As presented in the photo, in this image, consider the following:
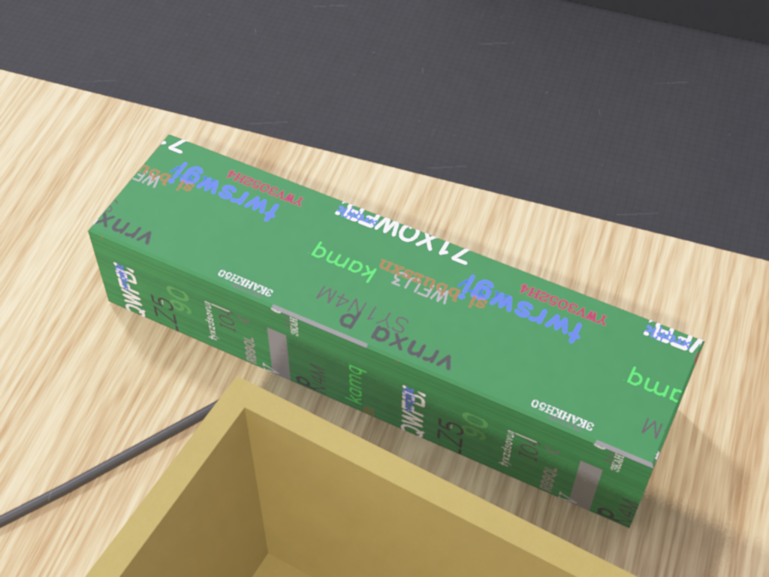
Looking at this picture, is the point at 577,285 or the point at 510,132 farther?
the point at 510,132

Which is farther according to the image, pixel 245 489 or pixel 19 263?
pixel 19 263

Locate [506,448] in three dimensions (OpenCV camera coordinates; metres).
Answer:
(0.035, 0.045, 0.342)

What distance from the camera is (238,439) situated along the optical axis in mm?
278

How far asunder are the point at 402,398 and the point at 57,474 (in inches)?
4.10

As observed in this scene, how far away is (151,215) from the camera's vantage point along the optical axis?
36.4 centimetres

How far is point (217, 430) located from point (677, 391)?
132mm

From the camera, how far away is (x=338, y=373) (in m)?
0.355

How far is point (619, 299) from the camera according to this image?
0.393 metres

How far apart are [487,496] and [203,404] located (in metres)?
0.091

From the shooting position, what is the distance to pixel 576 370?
1.089 feet

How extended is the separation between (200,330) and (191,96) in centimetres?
123.3

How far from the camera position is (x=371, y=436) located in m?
0.362

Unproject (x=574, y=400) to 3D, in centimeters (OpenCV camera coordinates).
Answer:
(5.1, 3.0, 32.6)

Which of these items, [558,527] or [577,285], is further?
[577,285]

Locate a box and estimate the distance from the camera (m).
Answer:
[399, 324], 0.341 m

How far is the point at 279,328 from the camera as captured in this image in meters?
0.351

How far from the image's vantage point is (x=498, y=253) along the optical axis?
1.327ft
